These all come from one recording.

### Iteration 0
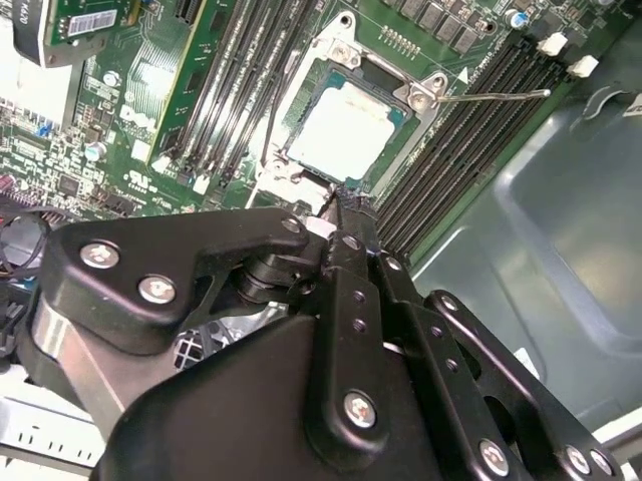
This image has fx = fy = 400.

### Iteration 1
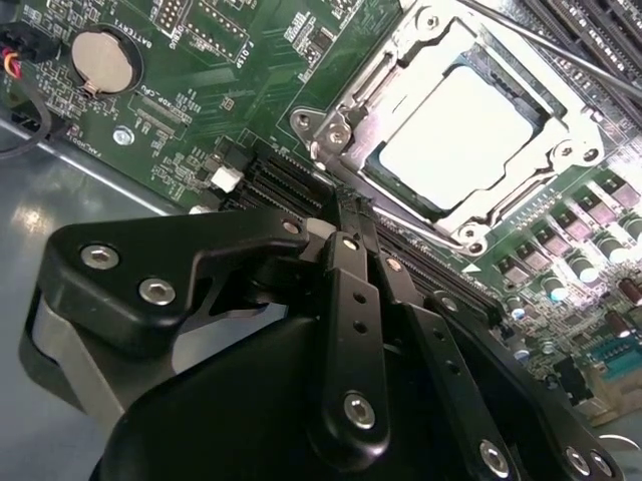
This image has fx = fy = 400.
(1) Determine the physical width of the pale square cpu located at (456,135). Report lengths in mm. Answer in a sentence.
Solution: For the pale square cpu located at (456,135), the width is 43 millimeters.
